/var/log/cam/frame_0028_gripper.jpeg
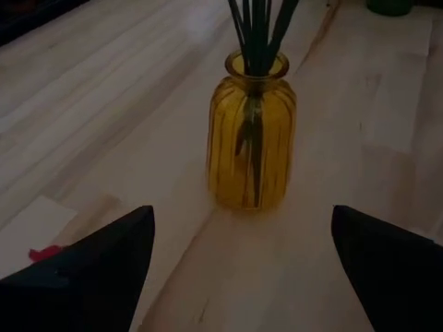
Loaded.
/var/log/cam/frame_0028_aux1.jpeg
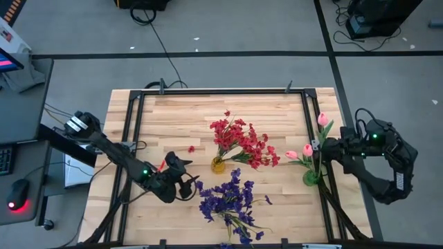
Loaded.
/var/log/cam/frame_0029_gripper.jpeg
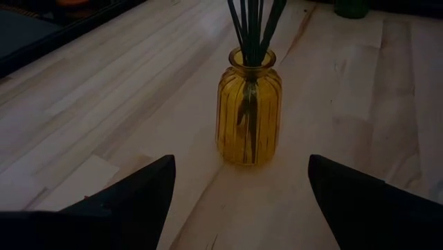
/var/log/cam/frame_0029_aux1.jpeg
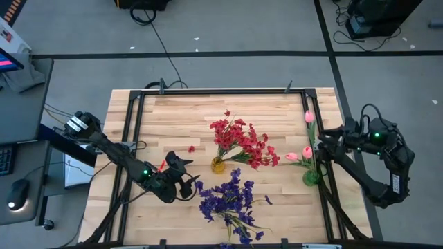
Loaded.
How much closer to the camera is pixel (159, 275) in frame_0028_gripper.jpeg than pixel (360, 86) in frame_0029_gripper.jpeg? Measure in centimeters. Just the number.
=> 11.2
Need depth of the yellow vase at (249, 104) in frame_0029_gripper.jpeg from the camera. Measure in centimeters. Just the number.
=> 19.0
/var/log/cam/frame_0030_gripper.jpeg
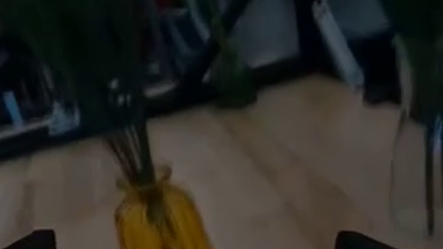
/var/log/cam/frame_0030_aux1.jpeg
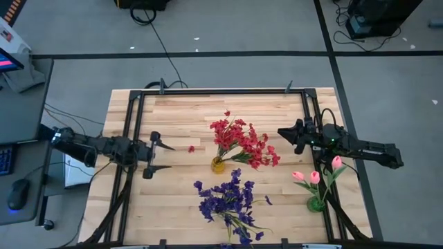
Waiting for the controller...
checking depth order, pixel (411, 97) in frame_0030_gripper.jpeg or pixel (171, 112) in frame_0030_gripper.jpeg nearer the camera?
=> pixel (411, 97) in frame_0030_gripper.jpeg
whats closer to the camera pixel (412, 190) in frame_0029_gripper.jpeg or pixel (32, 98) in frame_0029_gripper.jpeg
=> pixel (412, 190) in frame_0029_gripper.jpeg
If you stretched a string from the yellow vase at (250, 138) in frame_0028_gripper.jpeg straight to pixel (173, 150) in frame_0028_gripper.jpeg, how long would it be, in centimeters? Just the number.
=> 11.0
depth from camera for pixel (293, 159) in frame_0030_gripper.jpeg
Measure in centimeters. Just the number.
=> 53.1
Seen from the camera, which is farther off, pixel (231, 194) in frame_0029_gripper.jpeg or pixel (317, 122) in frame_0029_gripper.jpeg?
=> pixel (317, 122) in frame_0029_gripper.jpeg
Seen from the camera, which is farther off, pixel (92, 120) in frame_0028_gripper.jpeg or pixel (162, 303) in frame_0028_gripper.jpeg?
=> pixel (92, 120) in frame_0028_gripper.jpeg
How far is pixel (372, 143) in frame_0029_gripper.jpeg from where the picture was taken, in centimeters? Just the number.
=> 25.2
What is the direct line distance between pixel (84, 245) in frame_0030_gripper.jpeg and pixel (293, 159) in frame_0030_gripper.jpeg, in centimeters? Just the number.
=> 24.4
